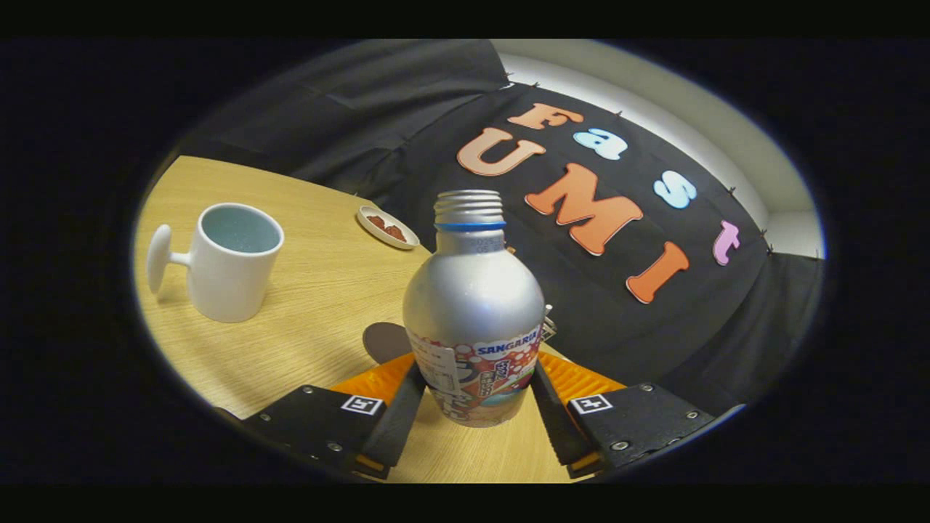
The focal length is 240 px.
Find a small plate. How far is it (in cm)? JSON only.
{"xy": [405, 245], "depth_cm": 58.2}
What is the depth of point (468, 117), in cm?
88.1
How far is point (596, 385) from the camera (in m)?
0.091
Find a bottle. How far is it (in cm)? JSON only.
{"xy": [473, 298], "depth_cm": 8.8}
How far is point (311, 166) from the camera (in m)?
0.674
